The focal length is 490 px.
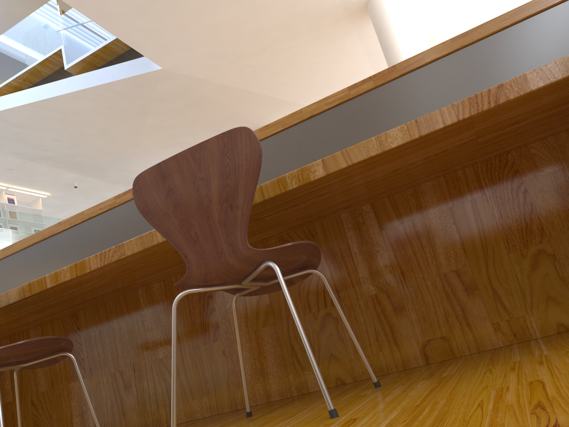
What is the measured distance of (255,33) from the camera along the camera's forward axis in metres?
5.29

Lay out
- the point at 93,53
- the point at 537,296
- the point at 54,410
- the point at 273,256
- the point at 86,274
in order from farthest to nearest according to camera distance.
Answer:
the point at 93,53 > the point at 54,410 > the point at 86,274 > the point at 537,296 > the point at 273,256

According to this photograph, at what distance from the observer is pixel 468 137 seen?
4.30 ft

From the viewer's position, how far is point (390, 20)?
4.82 m

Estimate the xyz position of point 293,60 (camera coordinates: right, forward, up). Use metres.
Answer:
(0.10, 5.97, 1.85)

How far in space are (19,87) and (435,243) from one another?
712 centimetres

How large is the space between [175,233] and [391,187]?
722mm

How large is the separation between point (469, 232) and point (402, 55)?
356cm

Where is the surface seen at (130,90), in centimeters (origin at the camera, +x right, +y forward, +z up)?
(-196, 627, 156)

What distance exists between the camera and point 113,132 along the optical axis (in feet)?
25.5

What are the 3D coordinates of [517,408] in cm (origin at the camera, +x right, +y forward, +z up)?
(30, 64, -25)

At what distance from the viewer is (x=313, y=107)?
6.23ft

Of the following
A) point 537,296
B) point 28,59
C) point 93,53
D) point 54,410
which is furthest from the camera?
point 28,59

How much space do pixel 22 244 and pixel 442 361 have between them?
2.06m

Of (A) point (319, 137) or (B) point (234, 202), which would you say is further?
(A) point (319, 137)

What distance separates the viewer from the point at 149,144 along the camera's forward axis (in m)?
8.45

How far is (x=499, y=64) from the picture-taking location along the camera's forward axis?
64.7 inches

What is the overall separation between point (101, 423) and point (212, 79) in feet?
15.7

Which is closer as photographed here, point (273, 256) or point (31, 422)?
point (273, 256)

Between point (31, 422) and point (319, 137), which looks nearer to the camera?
point (319, 137)

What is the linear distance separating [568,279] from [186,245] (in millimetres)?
1093

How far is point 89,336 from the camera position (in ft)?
7.08

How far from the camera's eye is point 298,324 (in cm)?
107
